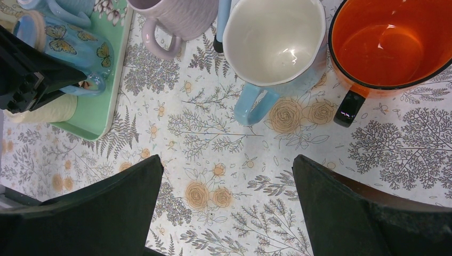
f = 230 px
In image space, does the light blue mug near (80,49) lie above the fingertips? Yes.
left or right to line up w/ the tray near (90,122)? It's left for the tray near (90,122).
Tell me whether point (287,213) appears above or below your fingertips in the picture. Point (287,213) appears below the fingertips in the picture.
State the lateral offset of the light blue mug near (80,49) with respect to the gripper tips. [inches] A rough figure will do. Roughly 9 inches to the left.
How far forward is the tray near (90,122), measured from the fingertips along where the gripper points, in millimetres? 213 millimetres more.
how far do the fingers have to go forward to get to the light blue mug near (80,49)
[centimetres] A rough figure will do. About 24 centimetres, forward only.
